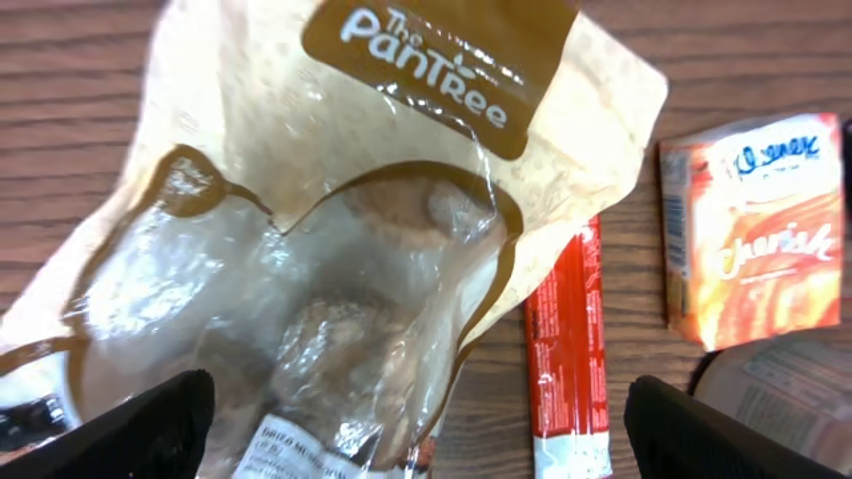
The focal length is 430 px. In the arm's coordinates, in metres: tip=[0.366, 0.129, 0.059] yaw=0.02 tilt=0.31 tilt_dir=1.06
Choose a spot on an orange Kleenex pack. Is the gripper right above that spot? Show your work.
Orange Kleenex pack: at (752, 172)
Spot straight below the gripper: (399, 321)
Offset right in the image ≈ 0.115 m
Offset up in the image ≈ 0.050 m
Image right, in the arm's axes = (cos(yaw), sin(yaw)) = (cos(0.02), sin(0.02)) = (1.000, 0.020)
Image up, in the arm's axes = (-sin(yaw), cos(yaw)) = (-0.020, 1.000)
Move = offset right × image right + offset up × image up = 0.115 × (1.000, 0.020) + 0.050 × (-0.020, 1.000) = (0.114, 0.052) m
Goal = tip + move = (0.366, 0.129) + (0.114, 0.052) = (0.480, 0.181) m
Length of the move = √(0.114² + 0.052²) = 0.125 m
Lined up (within 0.02 m)? 0.125 ≥ 0.02, so no
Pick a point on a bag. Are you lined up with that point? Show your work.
Bag: at (386, 145)
Spot straight below the gripper: (399, 321)
Offset right in the image ≈ -0.004 m
Offset up in the image ≈ 0.056 m
Image right, in the arm's axes = (cos(yaw), sin(yaw)) = (cos(0.02), sin(0.02)) = (1.000, 0.020)
Image up, in the arm's axes = (-sin(yaw), cos(yaw)) = (-0.020, 1.000)
Move = offset right × image right + offset up × image up = -0.004 × (1.000, 0.020) + 0.056 × (-0.020, 1.000) = (-0.005, 0.056) m
Goal = tip + move = (0.366, 0.129) + (-0.005, 0.056) = (0.361, 0.185) m
Length of the move = √((-0.005)² + 0.056²) = 0.056 m
Lined up (within 0.02 m)? 0.056 ≥ 0.02, so no
